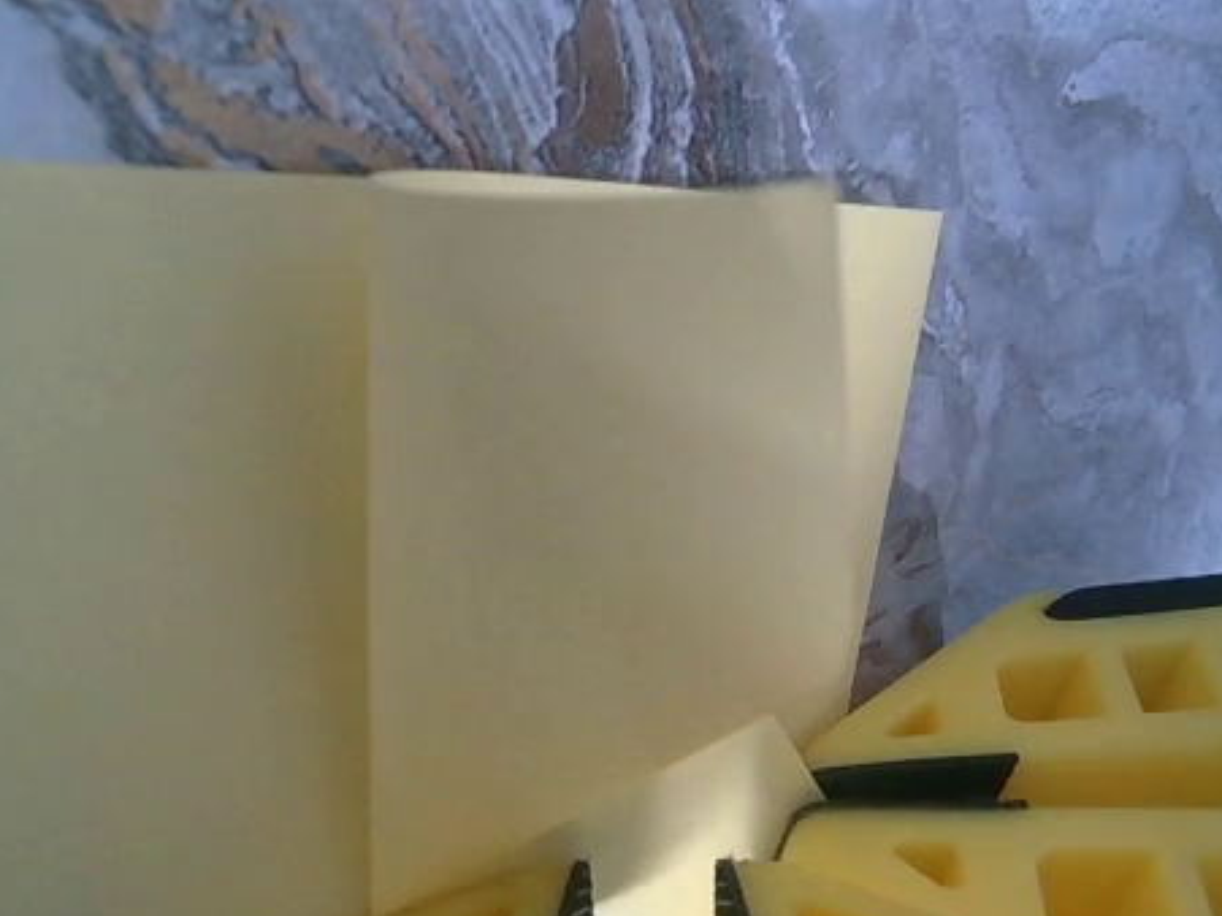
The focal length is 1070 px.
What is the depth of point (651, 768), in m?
0.095
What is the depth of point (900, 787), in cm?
10.4
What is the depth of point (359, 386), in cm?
6.6
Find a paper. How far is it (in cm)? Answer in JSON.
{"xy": [613, 470], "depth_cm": 8.2}
